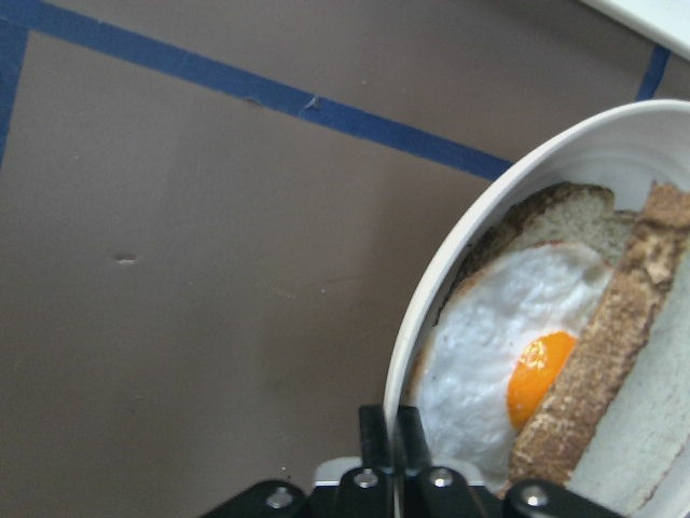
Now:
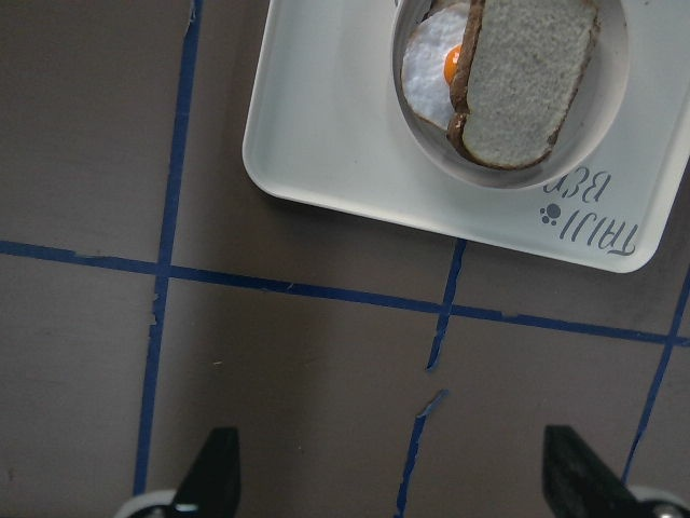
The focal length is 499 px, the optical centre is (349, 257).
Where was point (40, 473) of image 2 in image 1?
out of view
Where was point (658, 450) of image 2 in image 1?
out of view
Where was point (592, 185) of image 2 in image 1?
out of view
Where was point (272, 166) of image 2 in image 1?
out of view
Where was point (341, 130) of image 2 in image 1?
out of view
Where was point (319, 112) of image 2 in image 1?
out of view
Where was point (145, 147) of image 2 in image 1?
out of view
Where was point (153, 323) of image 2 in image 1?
out of view
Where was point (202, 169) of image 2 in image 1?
out of view
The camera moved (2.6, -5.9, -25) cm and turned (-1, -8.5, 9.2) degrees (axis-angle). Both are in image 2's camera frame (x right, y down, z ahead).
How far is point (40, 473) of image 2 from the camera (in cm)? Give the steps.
Match in image 1: out of view, so can't triangulate
Depth ~ 45.0 cm
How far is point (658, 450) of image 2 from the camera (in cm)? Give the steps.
Match in image 1: out of view, so can't triangulate
Depth ~ 53.8 cm
